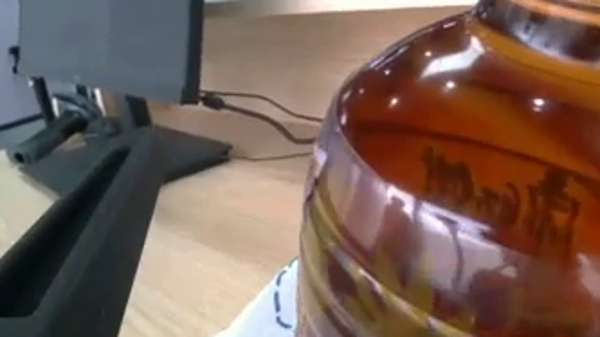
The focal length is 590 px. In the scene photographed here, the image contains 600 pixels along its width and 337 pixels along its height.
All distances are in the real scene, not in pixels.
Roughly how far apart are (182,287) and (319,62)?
339mm

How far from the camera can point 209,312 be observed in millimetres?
383

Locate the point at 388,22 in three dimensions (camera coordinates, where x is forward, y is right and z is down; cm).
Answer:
(56.7, 8.7, -14.1)

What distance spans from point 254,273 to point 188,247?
7.9 cm

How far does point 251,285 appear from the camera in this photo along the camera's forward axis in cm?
40.7

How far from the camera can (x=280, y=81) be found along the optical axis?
2.422ft

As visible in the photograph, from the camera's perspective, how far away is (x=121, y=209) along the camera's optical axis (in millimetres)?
100

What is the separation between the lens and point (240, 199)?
557 mm

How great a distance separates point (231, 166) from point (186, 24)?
0.681ft

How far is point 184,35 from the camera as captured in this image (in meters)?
0.478

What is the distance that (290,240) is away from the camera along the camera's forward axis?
46.2 cm

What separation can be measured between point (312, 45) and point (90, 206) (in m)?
0.587

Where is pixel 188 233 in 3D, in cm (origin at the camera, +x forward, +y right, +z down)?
(50.4, -9.1, 5.4)

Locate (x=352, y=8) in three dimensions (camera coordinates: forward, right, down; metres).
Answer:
(0.494, 0.045, -0.134)

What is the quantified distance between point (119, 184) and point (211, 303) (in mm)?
302

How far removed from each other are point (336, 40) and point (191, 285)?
12.92 inches

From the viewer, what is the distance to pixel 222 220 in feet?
1.701

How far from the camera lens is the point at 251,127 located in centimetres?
77.4
